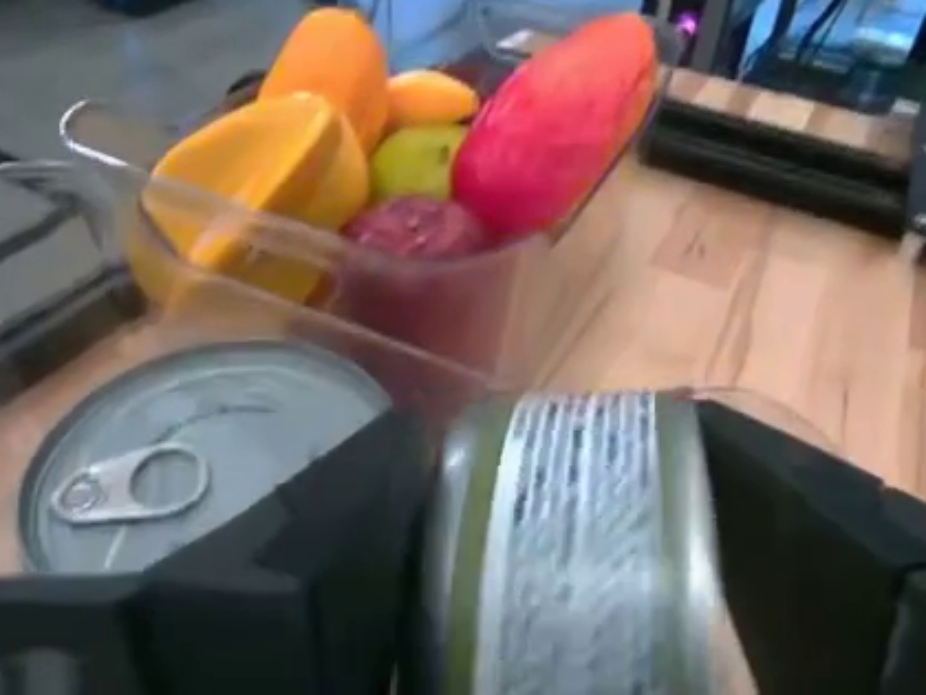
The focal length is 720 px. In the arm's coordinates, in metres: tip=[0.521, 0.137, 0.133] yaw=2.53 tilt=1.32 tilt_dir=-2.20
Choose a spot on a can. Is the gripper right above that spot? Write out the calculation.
Can: pixel (561, 530)
Where the gripper would land: below the image
Error right in the image ≈ -0.004 m
Error up in the image ≈ -0.029 m (measured in the arm's xy plane; from this camera angle, the point appears above the landing spot)
Image right, in the arm's axes = (cos(yaw), sin(yaw)) = (cos(2.53), sin(2.53)) = (-0.819, 0.574)
Image up, in the arm's axes = (-sin(yaw), cos(yaw)) = (-0.574, -0.819)
Move = error right × image right + error up × image up = -0.004 × (-0.819, 0.574) + (-0.029) × (-0.574, -0.819) = (0.020, 0.021) m
Target = tip + move = (0.521, 0.137) + (0.020, 0.021) = (0.541, 0.158) m
Distance to move = √(0.020² + 0.021²) = 0.029 m
Lined up (within 0.02 m)? 0.029 ≥ 0.02, so no
